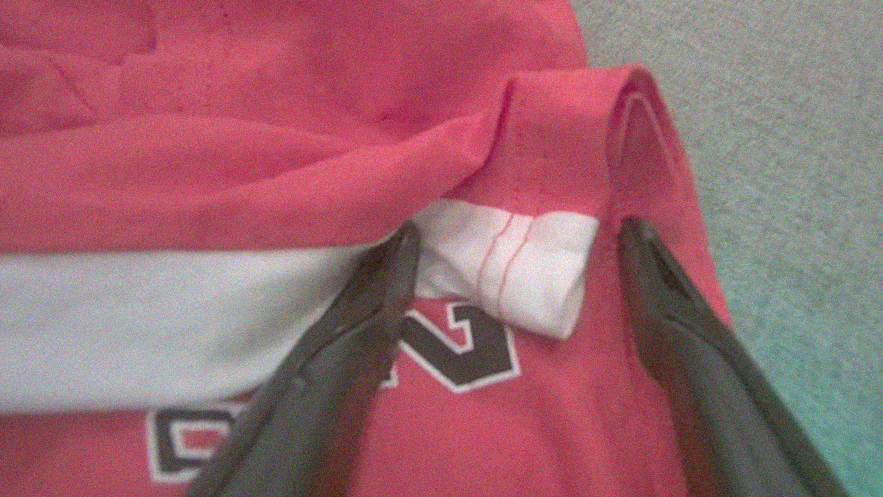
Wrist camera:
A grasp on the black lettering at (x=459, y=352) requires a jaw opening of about 1.7 cm.
